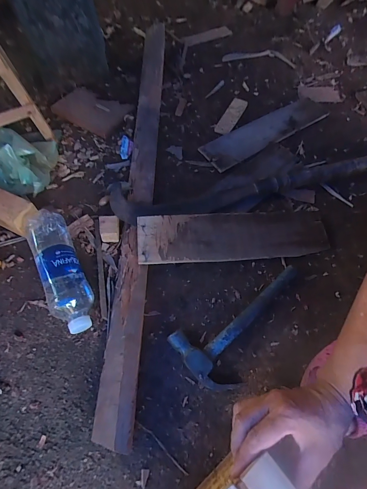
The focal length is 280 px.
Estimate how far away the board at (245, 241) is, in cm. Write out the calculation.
Opposite edges: (136, 241), (327, 234)
Actual size ≈ 33.1 cm
Size in pixels = √((327 − 136)² + (241 − 234)²) = 191 px
Depth = focal length × actual size ÷ size in pixels = 280 × 33.1 ÷ 191 = 48.5 cm
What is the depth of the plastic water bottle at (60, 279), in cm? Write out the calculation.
Opposite edges: (40, 210), (81, 333)
Actual size ≈ 20.9 cm
Size in pixels = √((81 − 40)² + (333 − 210)²) = 130 px
Depth = focal length × actual size ÷ size in pixels = 280 × 20.9 ÷ 130 = 45.0 cm
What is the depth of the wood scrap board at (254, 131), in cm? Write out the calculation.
Opposite edges: (209, 160), (318, 103)
Actual size ≈ 28.1 cm
Size in pixels = √((318 − 209)² + (160 − 103)²) = 123 px
Depth = focal length × actual size ÷ size in pixels = 280 × 28.1 ÷ 123 = 64.0 cm
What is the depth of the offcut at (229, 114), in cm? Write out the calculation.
Opposite edges: (243, 99), (219, 134)
Actual size ≈ 9.8 cm
Size in pixels = √((243 − 219)² + (134 − 99)²) = 42 px
Depth = focal length × actual size ÷ size in pixels = 280 × 9.8 ÷ 42 = 65.3 cm
